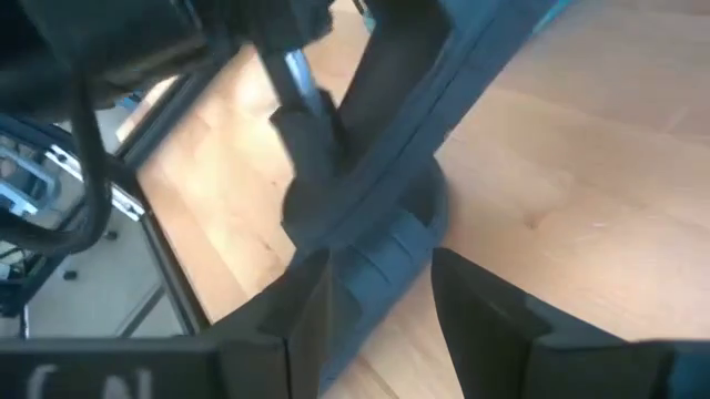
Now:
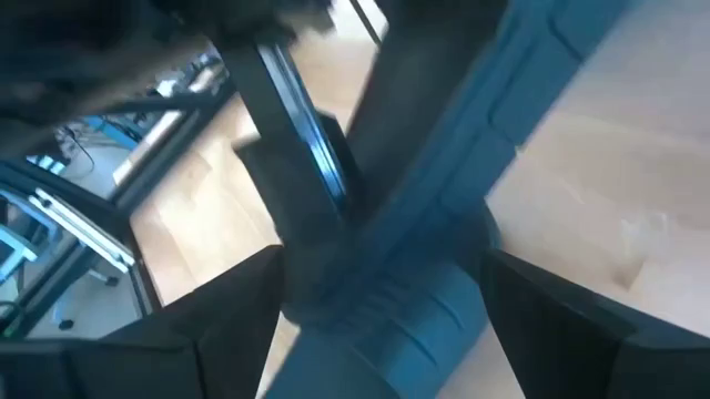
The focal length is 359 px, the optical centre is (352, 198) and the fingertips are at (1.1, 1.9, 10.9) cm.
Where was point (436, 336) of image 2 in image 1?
[391, 262]
